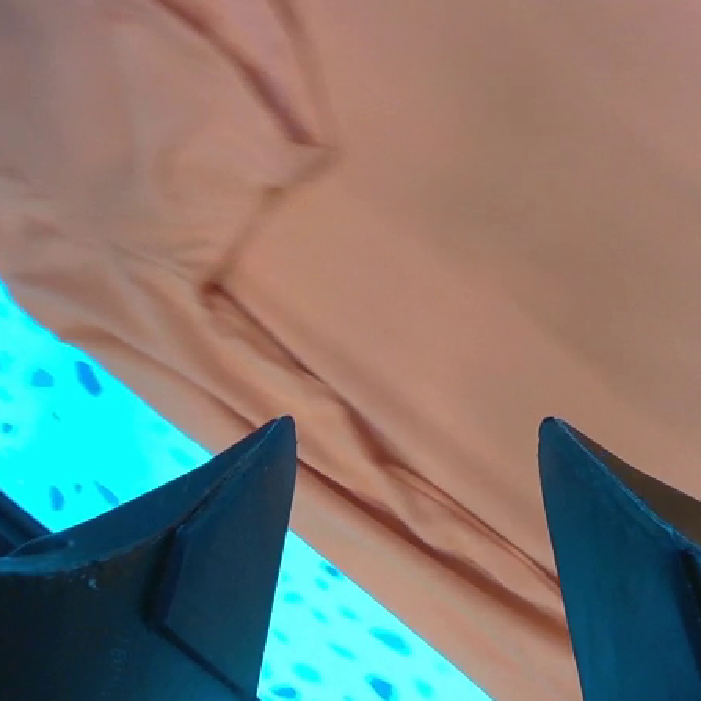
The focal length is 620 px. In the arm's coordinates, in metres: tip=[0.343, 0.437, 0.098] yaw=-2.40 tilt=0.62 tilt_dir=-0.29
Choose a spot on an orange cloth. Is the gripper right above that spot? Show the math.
Orange cloth: at (421, 215)
Where the gripper would land: (498, 332)
Error right in the image ≈ -0.029 m
Error up in the image ≈ 0.040 m
Image right, in the arm's axes = (cos(yaw), sin(yaw)) = (cos(-2.40), sin(-2.40)) = (-0.737, -0.675)
Image up, in the arm's axes = (-sin(yaw), cos(yaw)) = (0.675, -0.737)
Move = error right * image right + error up * image up = -0.029 * (-0.737, -0.675) + 0.040 * (0.675, -0.737) = (0.048, -0.010) m
New position = tip + move = (0.343, 0.437) + (0.048, -0.010) = (0.391, 0.427) m
Distance to move = sqrt(0.048^2 + (-0.010)^2) = 0.049 m
Lined up (within 0.02 m)? 0.049 >= 0.02, so no
